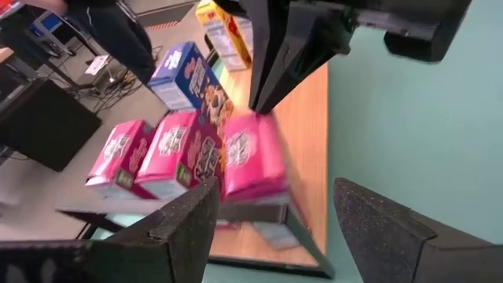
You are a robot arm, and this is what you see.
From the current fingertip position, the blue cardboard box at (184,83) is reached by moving 9 centimeters to the left, 2 centimeters up and 21 centimeters forward.
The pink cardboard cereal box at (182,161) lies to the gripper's left.
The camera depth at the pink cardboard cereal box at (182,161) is 21 centimeters.
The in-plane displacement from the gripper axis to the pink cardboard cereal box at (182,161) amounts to 7 centimeters to the left and 3 centimeters down.
